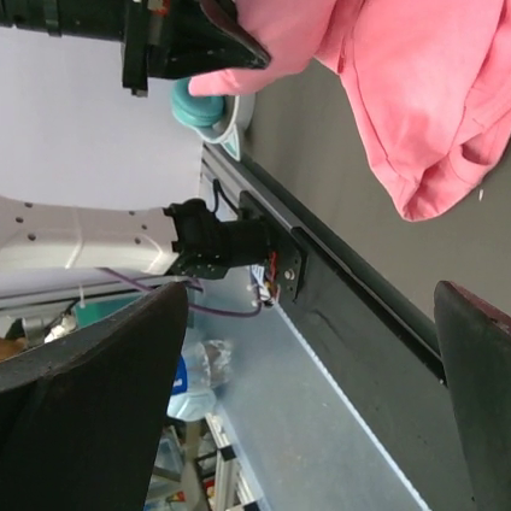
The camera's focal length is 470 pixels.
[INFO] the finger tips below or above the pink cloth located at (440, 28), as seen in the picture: below
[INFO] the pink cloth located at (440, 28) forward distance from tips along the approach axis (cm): 24.2
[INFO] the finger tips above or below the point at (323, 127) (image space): below
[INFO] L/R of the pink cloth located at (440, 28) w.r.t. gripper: right
